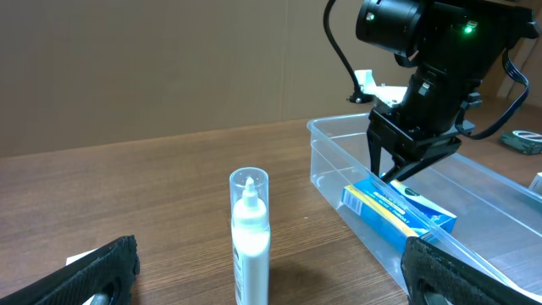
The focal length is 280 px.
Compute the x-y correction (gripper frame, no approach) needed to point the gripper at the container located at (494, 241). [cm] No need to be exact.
The in-plane displacement from the gripper axis to the container located at (494, 241) amounts to 25 centimetres to the right and 15 centimetres down.
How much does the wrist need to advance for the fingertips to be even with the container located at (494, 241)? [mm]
161 millimetres in the pointing direction.
